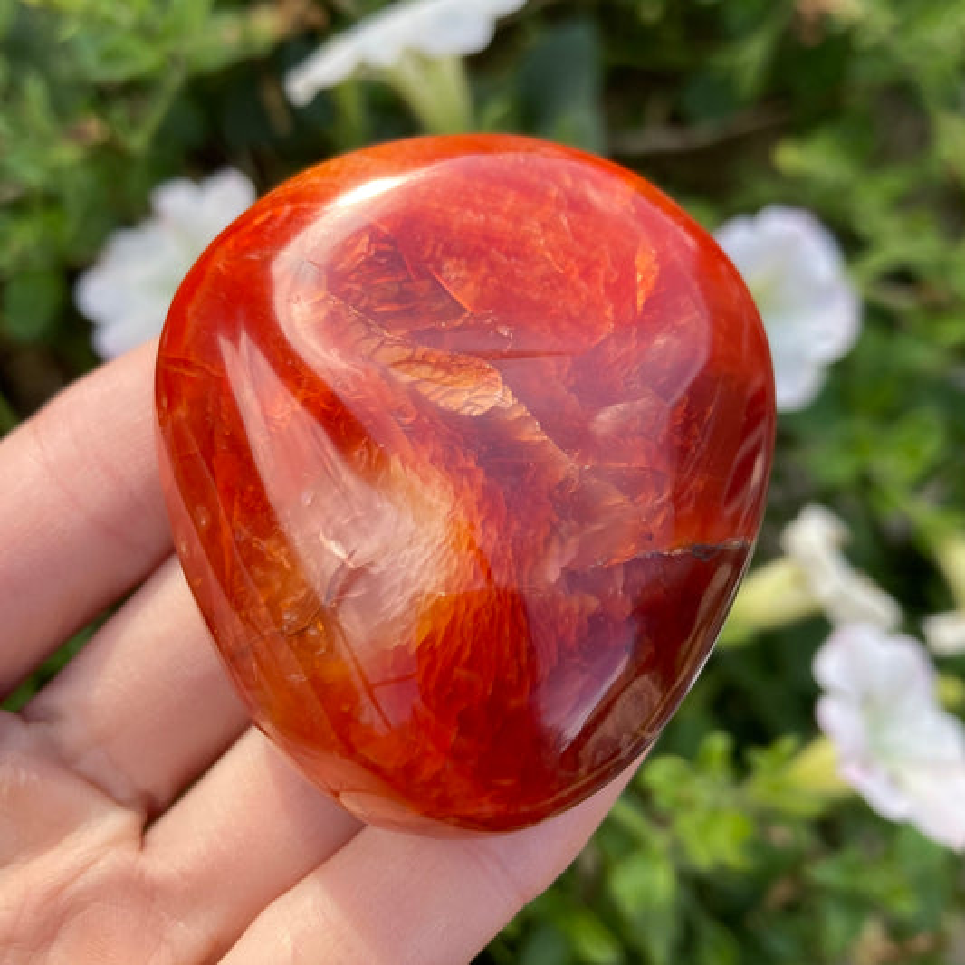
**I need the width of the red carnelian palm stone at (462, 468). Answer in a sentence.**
A grasp on the red carnelian palm stone at (462, 468) requires a jaw opening of about 0.057m.

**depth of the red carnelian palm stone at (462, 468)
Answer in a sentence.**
From where the picture was taken, the red carnelian palm stone at (462, 468) is about 0.161m away.

